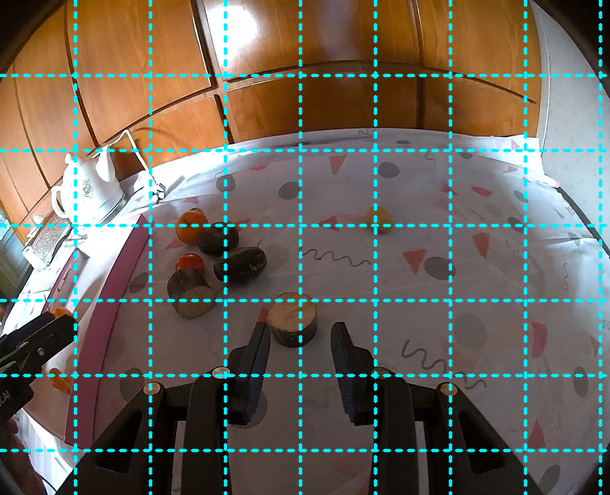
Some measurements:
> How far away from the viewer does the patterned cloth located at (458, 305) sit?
Approx. 15.5 centimeters
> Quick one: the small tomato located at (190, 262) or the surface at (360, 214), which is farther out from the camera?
The surface at (360, 214)
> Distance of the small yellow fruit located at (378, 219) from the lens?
Approx. 21.8 centimeters
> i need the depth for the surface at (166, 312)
Approx. 19.0 centimeters
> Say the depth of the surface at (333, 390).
Approx. 13.2 centimeters
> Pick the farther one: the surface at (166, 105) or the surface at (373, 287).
The surface at (166, 105)
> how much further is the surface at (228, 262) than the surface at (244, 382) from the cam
Approx. 11.4 centimeters
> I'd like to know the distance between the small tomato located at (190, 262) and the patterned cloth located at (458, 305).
Approx. 23.8 centimeters
